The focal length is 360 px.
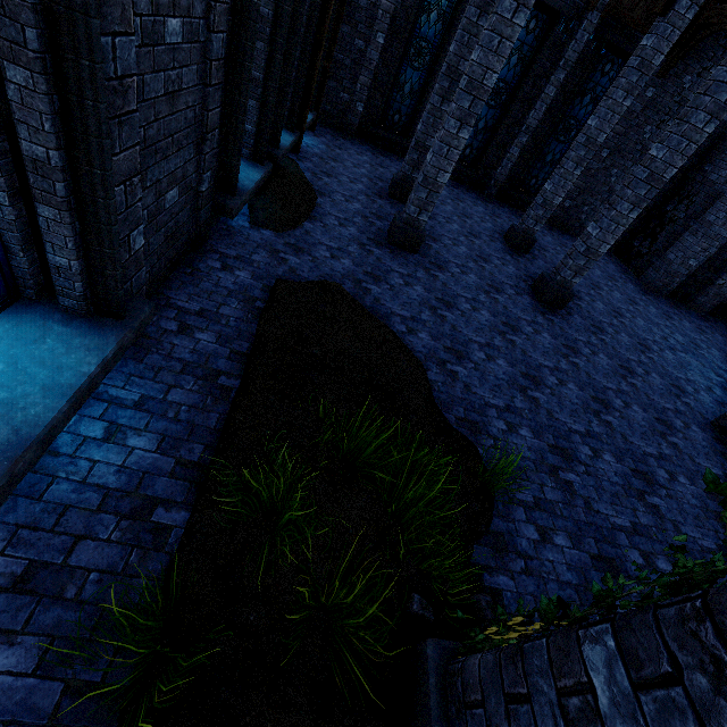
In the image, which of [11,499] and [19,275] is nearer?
[11,499]

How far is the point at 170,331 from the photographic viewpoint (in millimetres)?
4188

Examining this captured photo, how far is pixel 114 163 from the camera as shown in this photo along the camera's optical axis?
111 inches

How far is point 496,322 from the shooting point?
7.34 metres

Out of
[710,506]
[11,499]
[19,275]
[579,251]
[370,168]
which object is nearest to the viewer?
[11,499]

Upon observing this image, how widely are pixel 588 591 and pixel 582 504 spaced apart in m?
1.10

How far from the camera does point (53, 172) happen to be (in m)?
2.31

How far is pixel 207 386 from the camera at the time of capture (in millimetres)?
3850

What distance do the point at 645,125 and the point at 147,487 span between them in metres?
18.1

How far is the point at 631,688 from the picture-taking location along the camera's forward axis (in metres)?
1.37

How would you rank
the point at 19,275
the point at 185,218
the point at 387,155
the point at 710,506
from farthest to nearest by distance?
the point at 387,155 > the point at 710,506 > the point at 185,218 > the point at 19,275

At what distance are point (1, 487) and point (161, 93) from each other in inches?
134

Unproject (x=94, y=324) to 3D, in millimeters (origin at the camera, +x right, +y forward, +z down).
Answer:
(-2307, 3121, -336)

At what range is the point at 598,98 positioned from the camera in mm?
12820

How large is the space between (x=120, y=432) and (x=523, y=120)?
1584cm

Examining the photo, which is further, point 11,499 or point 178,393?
point 178,393

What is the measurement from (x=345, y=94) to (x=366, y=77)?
867 millimetres

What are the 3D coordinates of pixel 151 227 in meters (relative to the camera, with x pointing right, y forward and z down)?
(-2.27, 3.90, -1.46)

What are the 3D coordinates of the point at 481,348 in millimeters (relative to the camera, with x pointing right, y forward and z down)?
(2075, 6414, -271)

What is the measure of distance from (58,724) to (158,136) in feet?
14.5

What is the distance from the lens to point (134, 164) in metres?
3.10

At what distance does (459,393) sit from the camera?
209 inches

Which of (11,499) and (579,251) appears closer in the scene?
(11,499)
